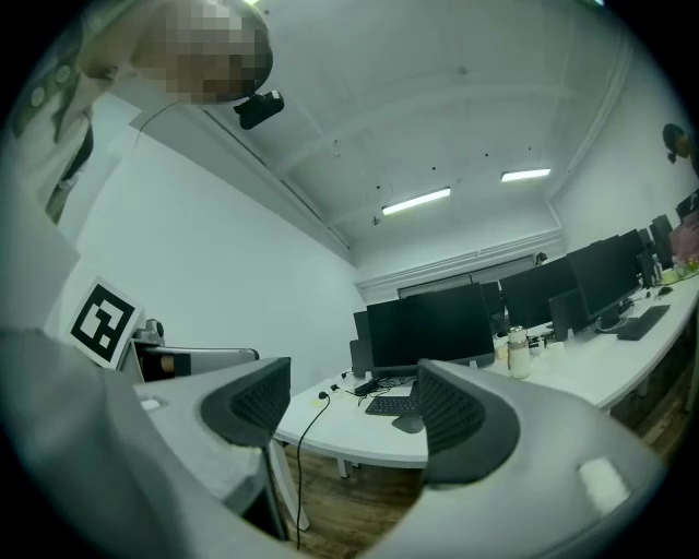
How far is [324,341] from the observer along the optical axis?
84.38 inches

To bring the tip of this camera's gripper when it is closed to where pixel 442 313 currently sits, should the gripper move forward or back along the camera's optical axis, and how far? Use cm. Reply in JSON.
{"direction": "forward", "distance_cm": 54.7}

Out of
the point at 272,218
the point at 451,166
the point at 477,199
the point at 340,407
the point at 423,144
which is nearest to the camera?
the point at 340,407

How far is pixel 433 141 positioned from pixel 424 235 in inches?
84.92

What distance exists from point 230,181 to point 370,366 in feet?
8.021

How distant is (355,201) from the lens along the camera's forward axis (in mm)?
3239

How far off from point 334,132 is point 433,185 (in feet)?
7.259

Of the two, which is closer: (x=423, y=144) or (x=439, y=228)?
(x=423, y=144)

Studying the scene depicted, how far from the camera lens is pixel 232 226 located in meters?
1.289

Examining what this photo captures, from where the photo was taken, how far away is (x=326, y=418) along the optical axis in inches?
19.82

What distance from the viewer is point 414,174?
8.684 ft

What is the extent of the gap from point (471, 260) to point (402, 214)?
1907mm

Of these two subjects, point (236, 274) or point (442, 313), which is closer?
point (442, 313)

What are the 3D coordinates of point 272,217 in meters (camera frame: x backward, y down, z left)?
(-1.840, -0.751, 0.935)

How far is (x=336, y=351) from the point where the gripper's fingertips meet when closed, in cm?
246.1

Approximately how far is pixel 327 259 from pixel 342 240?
148.6 cm

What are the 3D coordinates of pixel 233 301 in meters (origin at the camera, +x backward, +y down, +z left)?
(-1.150, 0.178, 0.920)

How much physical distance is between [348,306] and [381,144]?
2.856m

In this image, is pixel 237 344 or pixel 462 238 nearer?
pixel 237 344

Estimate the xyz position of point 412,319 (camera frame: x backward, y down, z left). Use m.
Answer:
(-0.710, 0.181, -0.284)

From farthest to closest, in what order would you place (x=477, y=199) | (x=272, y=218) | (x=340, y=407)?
(x=477, y=199) → (x=272, y=218) → (x=340, y=407)

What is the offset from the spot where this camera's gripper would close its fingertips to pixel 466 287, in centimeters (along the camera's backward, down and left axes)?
(-52.2, -1.7, -51.5)

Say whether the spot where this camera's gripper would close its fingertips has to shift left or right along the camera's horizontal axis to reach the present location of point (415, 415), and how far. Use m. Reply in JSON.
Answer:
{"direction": "right", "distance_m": 0.224}

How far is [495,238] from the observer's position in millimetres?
3019

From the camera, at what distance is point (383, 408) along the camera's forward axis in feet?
1.669

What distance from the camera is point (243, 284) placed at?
1.280 meters

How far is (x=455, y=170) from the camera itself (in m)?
2.528
